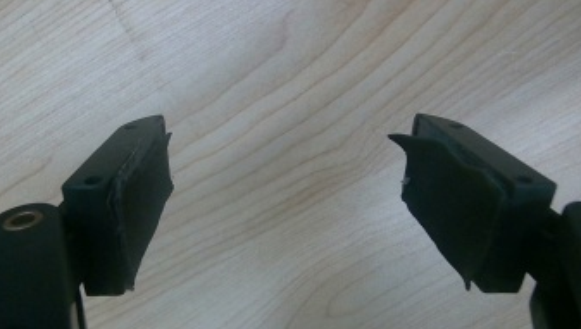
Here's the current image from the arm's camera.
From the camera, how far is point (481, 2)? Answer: Roughly 0.176m.
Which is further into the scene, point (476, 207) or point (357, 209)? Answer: Point (357, 209).
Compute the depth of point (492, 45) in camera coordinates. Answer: Roughly 0.176m.
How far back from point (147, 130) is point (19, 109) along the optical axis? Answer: Roughly 0.078m.
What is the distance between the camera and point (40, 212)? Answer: Roughly 0.071m.
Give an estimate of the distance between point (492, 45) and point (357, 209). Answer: Roughly 0.097m.
